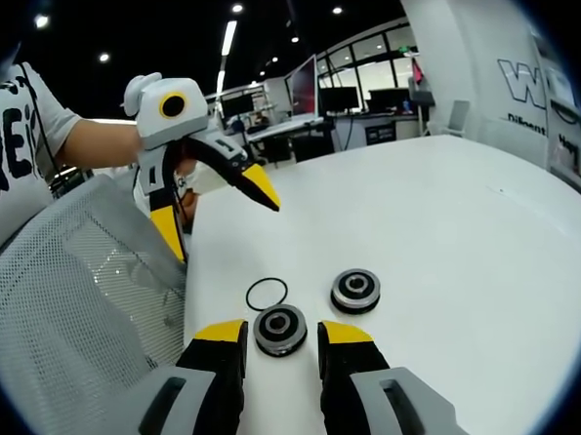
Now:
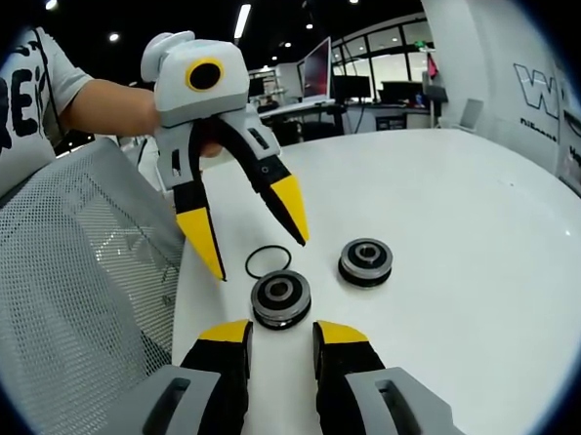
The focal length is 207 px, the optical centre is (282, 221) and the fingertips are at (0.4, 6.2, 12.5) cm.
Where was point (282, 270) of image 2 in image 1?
[280, 304]
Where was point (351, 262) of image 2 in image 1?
[341, 294]
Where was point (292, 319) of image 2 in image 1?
[291, 347]
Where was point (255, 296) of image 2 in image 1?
[257, 329]
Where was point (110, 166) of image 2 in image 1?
[108, 202]
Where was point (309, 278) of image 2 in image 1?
[303, 310]
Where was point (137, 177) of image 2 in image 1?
[134, 211]
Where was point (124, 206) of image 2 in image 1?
[123, 239]
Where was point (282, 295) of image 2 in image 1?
[281, 327]
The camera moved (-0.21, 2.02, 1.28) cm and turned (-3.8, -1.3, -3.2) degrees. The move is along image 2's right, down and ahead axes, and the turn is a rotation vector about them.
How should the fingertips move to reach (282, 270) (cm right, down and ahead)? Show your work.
In image 1: (280, 304)
Lens distortion: too large to triangulate
Estimated depth ≈ 15.2 cm
Right of the camera = (x - centre x) × depth / focal length = (282 - 282) × 15.2 / 207 = 0.0 cm
Down from the camera = (y - centre y) × depth / focal length = (270 - 221) × 15.2 / 207 = 3.6 cm
Offset = (right, down, depth) - fingertips = (0.0, 3.6, 15.2) - (0.4, 6.2, 12.5) = (-0.4, -2.6, 2.7) cm
Would closing now pinch that exact spot? no
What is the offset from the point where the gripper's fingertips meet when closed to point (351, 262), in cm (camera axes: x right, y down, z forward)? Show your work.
In image 1: (341, 294)
Lens distortion: too large to triangulate
Estimated depth ≈ 14.7 cm
Right of the camera ≈ 5.1 cm
Down from the camera ≈ 3.1 cm
Offset = (right, down, depth) - fingertips = (5.1, 3.1, 14.7) - (0.4, 6.2, 12.5) = (4.7, -3.1, 2.2) cm
Would closing now pinch that exact spot? no
